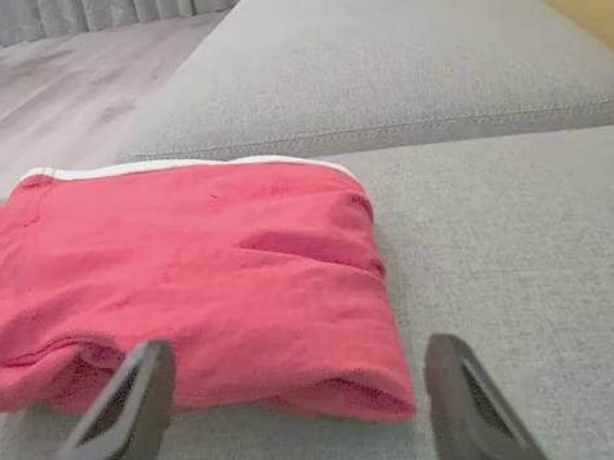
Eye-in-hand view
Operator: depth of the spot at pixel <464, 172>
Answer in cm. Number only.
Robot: 37.3
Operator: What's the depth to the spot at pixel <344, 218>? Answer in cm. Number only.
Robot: 25.1
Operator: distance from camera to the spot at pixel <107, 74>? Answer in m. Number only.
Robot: 2.599
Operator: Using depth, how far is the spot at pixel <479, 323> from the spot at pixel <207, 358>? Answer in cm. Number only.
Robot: 11.5
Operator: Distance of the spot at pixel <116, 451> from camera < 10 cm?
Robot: Yes
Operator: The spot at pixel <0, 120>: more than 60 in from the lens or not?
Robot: Yes
